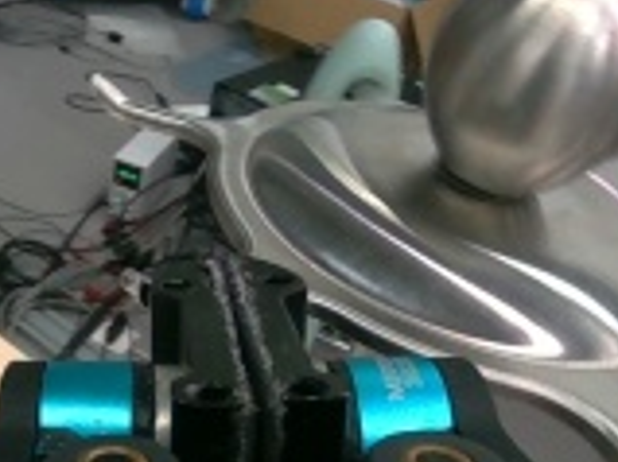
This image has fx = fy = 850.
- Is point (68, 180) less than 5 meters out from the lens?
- yes
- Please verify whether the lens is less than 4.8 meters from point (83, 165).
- yes
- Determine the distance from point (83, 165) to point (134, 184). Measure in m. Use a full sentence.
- Going straight from point (83, 165) to point (134, 184) covers 0.30 meters.
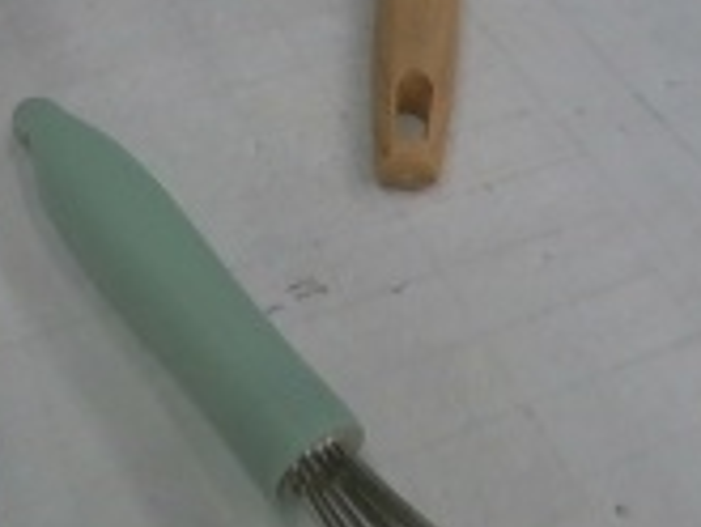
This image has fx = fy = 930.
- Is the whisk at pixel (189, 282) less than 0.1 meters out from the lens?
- no
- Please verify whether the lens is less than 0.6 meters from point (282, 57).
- yes
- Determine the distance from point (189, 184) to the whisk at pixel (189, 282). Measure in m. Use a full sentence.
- Going straight from point (189, 184) to the whisk at pixel (189, 282) covers 0.05 meters.
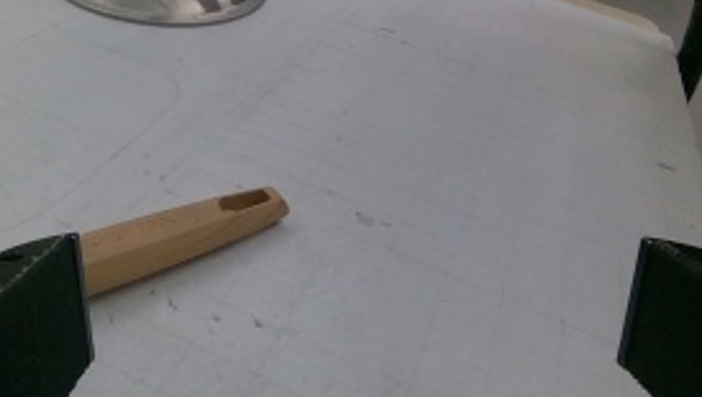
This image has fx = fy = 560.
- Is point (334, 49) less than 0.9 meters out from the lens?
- yes
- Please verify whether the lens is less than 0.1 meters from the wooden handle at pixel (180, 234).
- no
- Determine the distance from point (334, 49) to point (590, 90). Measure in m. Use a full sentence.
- Going straight from point (334, 49) to point (590, 90) covers 0.18 meters.
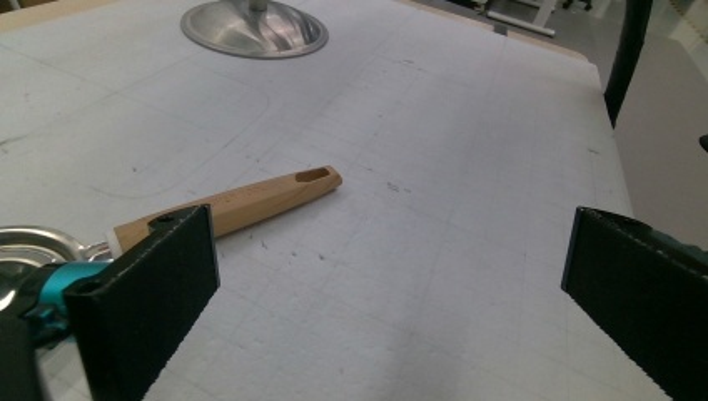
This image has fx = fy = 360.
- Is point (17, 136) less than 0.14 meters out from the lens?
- no
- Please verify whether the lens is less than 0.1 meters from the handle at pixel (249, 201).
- no
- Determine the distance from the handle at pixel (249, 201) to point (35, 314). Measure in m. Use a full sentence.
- Going straight from the handle at pixel (249, 201) to point (35, 314) covers 0.09 meters.
